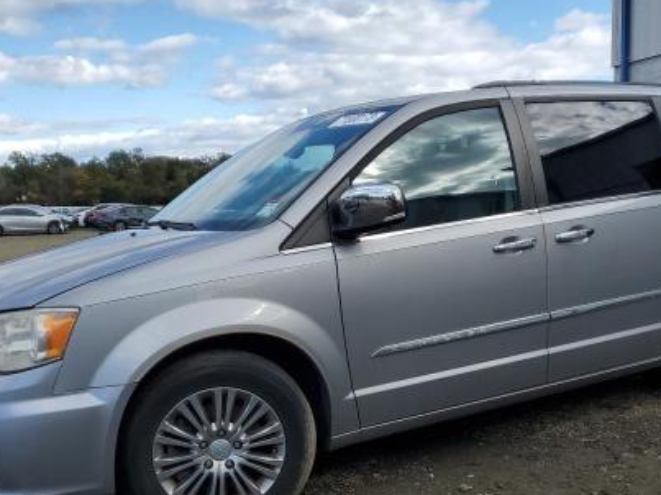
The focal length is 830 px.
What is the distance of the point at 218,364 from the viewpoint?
131 inches

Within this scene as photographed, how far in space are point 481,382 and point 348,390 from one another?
724mm

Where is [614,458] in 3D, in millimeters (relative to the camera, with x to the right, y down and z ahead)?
(1414, 1048, 4028)

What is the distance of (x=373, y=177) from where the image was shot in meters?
3.81

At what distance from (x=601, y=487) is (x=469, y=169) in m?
1.62

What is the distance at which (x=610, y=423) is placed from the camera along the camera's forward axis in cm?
456

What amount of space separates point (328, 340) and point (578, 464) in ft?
4.77

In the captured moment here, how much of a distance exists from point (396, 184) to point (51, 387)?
1.70 meters

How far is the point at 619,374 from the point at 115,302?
2770mm

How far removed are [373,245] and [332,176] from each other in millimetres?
360

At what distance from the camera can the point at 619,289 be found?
434 cm

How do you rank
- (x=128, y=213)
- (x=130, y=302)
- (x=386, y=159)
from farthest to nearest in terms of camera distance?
(x=128, y=213), (x=386, y=159), (x=130, y=302)

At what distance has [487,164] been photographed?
412 centimetres

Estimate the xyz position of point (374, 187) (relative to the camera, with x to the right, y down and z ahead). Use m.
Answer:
(0.19, -0.25, 3.55)

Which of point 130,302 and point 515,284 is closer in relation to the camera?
point 130,302

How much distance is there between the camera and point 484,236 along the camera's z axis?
393 cm

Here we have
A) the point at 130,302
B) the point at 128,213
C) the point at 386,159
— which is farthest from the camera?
the point at 128,213

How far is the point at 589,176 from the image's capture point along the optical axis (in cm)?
436

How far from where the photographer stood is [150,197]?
79123mm

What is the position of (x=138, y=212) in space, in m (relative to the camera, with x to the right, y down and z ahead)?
(-10.19, -1.84, 45.07)

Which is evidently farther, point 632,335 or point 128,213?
point 128,213

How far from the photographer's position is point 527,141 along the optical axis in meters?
4.21
